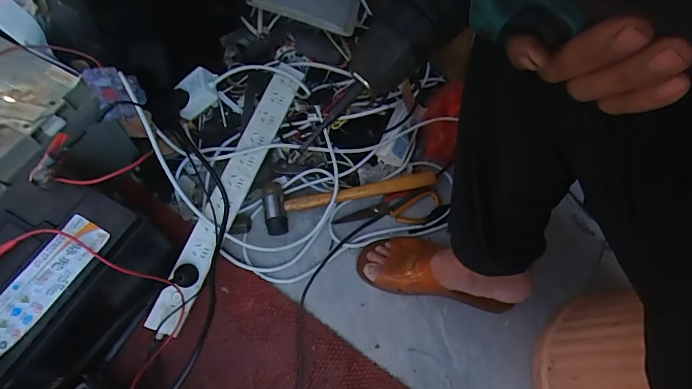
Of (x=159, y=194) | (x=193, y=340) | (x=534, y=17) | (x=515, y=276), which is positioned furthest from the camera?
(x=159, y=194)

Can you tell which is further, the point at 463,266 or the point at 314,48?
the point at 314,48

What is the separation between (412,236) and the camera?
72.9cm

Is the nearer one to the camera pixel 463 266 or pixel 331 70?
pixel 463 266

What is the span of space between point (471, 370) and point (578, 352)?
0.161m

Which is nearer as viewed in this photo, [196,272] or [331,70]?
[196,272]

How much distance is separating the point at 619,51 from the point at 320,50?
0.610 m

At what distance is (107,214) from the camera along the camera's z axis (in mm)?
494

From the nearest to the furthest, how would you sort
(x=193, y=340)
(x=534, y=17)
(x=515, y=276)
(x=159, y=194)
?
(x=534, y=17) → (x=515, y=276) → (x=193, y=340) → (x=159, y=194)

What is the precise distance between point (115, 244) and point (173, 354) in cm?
21.8

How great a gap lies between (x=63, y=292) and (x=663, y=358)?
598mm

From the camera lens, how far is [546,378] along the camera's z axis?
0.615 meters

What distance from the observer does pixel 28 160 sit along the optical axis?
0.529 m

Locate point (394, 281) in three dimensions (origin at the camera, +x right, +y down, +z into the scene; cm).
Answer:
(8.0, 14.2, 64.8)

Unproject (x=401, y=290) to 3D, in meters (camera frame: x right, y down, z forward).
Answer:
(0.090, 0.156, 0.652)

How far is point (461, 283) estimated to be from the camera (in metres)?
0.604

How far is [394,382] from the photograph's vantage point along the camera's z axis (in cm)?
62.2

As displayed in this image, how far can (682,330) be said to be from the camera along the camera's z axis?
0.313m

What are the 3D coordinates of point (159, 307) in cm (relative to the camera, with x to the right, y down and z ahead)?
(-28.2, 17.0, 60.1)

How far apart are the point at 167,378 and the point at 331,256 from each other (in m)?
0.309

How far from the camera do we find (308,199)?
0.706m

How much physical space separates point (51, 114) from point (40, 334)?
288 mm

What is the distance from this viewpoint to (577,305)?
65.5cm
